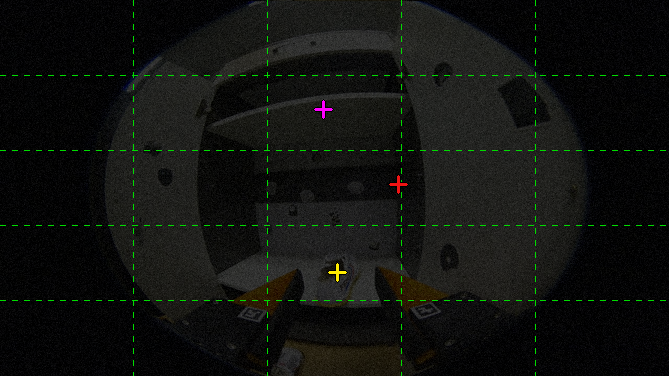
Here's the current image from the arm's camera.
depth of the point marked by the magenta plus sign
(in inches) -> 12.4 inches
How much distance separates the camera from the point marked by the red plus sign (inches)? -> 19.1 inches
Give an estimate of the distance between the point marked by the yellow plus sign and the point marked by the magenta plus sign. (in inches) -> 15.1 inches
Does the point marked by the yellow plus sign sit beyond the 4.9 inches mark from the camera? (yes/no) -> Yes
